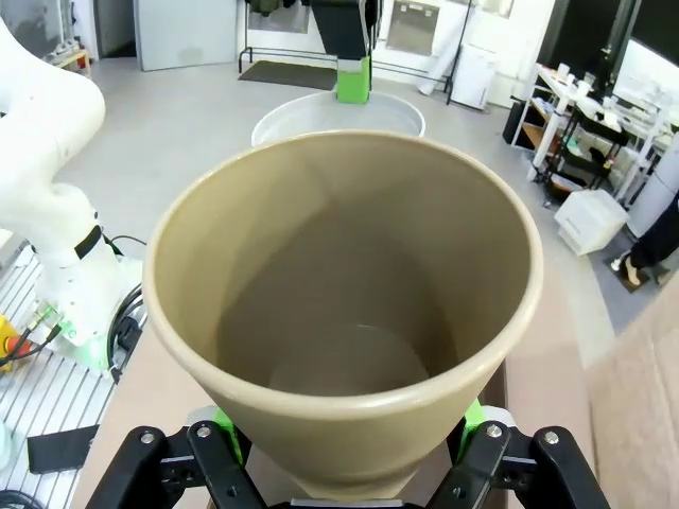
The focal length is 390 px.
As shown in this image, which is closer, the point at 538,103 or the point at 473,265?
the point at 473,265

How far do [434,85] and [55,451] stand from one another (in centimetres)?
390.4

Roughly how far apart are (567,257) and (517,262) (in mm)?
2314

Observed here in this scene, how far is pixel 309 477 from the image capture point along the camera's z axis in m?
0.095

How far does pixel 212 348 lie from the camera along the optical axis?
109mm

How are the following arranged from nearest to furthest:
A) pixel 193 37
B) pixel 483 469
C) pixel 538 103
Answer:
pixel 483 469
pixel 538 103
pixel 193 37

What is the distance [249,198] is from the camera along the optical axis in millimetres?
115

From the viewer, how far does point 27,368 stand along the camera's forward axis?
1.620ft

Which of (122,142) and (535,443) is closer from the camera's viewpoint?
(535,443)

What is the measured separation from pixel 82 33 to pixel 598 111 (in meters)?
5.351

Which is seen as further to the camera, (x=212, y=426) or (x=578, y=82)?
(x=578, y=82)

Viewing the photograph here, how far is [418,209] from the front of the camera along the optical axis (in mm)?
121

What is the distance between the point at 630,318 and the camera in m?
1.725

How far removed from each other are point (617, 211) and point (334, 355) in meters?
2.462

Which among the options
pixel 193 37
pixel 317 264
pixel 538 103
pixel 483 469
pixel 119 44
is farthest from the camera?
pixel 119 44

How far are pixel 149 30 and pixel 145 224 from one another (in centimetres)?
266.2

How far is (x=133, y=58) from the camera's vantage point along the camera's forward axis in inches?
144.25

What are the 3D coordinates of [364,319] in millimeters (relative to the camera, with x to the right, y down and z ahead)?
(8, 23, 157)

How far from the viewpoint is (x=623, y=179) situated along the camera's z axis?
7.494 ft

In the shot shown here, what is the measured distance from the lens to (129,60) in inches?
142.47

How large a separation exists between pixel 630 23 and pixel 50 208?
4447mm

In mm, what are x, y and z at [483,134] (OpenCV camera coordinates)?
(1172, -1089, 2978)

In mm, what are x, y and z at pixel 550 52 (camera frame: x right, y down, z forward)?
(2047, -2095, 3036)
